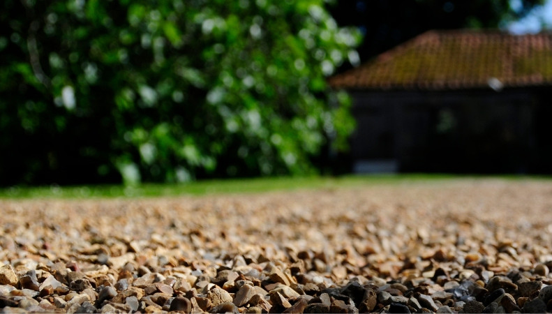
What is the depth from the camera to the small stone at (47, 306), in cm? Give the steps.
Opposite edges: (39, 306), (55, 306)
True span across the line of sight ≈ 5.4 cm
Span in pixels = 55 - 39 = 16 px
Focal length ≈ 620 px
Depth = focal length × true span / span in pixels = 620 × 5.4 / 16 = 209.2 cm
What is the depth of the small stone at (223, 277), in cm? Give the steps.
Opposite edges: (211, 281), (238, 273)
True span across the line of sight ≈ 11.5 cm
Span in pixels = √((238 - 211)² + (281 - 273)²) = 28 px
Depth = focal length × true span / span in pixels = 620 × 11.5 / 28 = 254.6 cm
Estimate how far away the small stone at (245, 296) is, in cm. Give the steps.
Opposite edges: (252, 285), (235, 305)
True span across the line of sight ≈ 9.6 cm
Span in pixels = √((252 - 235)² + (305 - 285)²) = 26 px
Depth = focal length × true span / span in pixels = 620 × 9.6 / 26 = 228.9 cm
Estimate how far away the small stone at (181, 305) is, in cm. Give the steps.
Opposite edges: (169, 307), (191, 307)
True span across the line of sight ≈ 7.8 cm
Span in pixels = 191 - 169 = 22 px
Depth = focal length × true span / span in pixels = 620 × 7.8 / 22 = 219.8 cm
